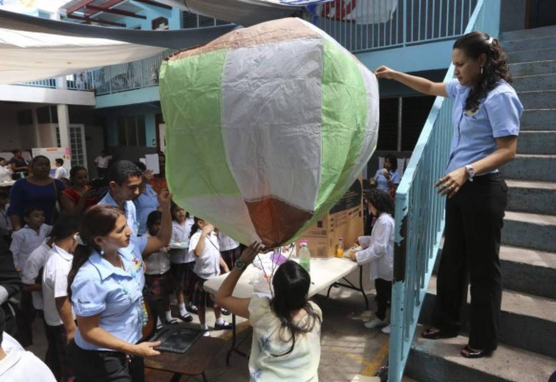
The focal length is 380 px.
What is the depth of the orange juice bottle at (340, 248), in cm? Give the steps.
Edges: (341, 237), (339, 257)
Actual span ~ 20.6 cm
Span in pixels = sqrt((341 - 339)**2 + (257 - 237)**2) = 20 px
Depth = focal length * actual span / span in pixels = 380 * 20.6 / 20 = 391.4 cm
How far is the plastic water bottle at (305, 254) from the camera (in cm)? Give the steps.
Edges: (305, 240), (305, 269)
Actual span ~ 26.6 cm
Span in pixels = 269 - 240 = 29 px
Depth = focal length * actual span / span in pixels = 380 * 26.6 / 29 = 348.6 cm
